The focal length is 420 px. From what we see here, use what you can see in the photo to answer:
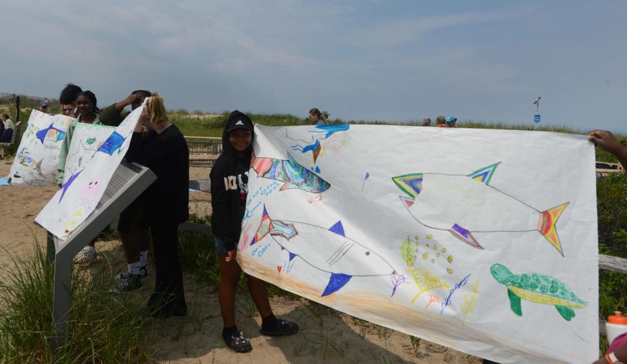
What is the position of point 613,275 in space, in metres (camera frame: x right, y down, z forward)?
(3.24, 1.01, 4.49)

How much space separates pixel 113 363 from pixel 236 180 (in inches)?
60.9

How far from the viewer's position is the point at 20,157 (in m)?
5.34

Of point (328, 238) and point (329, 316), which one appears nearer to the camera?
point (328, 238)

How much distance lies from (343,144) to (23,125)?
22.9m

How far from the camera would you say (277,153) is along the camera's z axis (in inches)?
129

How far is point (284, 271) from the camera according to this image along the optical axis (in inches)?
114

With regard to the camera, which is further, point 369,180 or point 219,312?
point 219,312

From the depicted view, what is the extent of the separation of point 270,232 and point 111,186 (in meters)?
1.26

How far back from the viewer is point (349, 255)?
8.96ft

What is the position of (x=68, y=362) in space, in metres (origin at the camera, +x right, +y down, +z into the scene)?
(-1.59, 1.17, 2.69)

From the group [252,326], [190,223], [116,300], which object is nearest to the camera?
[116,300]

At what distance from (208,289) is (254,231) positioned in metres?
1.73

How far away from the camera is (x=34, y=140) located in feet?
17.0

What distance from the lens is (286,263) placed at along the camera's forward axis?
290cm

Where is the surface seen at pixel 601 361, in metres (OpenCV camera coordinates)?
(1.30, 0.81, 1.89)

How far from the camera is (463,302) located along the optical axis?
7.72ft

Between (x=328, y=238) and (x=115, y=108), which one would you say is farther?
(x=115, y=108)

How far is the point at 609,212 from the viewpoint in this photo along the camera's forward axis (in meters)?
5.26

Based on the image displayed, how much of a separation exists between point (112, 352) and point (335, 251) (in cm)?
172

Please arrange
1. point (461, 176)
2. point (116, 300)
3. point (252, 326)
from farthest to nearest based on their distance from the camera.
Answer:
point (252, 326) → point (116, 300) → point (461, 176)

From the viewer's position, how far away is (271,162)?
127 inches

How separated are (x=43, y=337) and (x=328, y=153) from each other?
2286 millimetres
